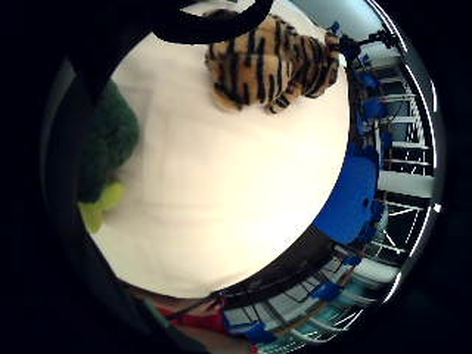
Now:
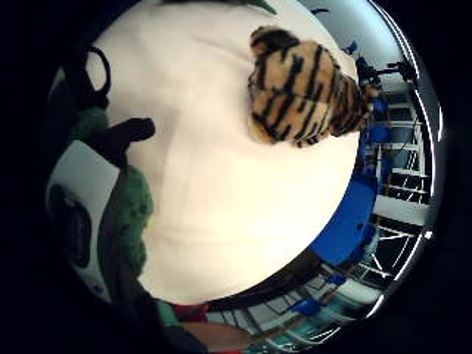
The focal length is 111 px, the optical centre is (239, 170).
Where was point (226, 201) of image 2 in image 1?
[203, 171]
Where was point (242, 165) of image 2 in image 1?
[214, 134]
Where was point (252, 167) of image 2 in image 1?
[225, 135]
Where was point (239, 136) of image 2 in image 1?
[207, 107]
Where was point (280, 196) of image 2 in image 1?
[263, 165]
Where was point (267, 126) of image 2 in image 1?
[227, 91]
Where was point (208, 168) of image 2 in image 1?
[181, 140]
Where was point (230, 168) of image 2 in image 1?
[202, 137]
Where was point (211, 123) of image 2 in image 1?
[180, 99]
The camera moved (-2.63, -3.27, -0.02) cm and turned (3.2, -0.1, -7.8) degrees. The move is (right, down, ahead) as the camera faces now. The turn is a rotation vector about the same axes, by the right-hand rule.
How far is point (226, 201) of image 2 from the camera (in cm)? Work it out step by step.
Same point in image 1: (203, 171)
Lens distortion: small
Corrected for the turn = (203, 171) rotated by (-3.2, 0.1, 7.8) degrees = (203, 172)
Shift in y = 172 - 201 = -29 px
Pixels from centre = 172 - 170 = 2 px
Depth = (focal length · move down - pixels from centre · move ahead) / shift = (111 · (-3.27) - 2 · (-0.02)) / (-29) = (-362.97 - (-0.04)) / (-29) = -362.93 / (-29) = 12.5 cm
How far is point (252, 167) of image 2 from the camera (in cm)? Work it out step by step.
Same point in image 1: (225, 135)
Lens distortion: small
Corrected for the turn = (225, 135) rotated by (-3.2, 0.1, 7.8) degrees = (230, 140)
Shift in y = 140 - 167 = -27 px
Pixels from centre = 140 - 170 = -30 px
Depth = (focal length · move down - pixels from centre · move ahead) / shift = (111 · (-3.27) - (-30) · (-0.02)) / (-27) = (-362.97 - 0.6) / (-27) = -363.57 / (-27) = 13.5 cm
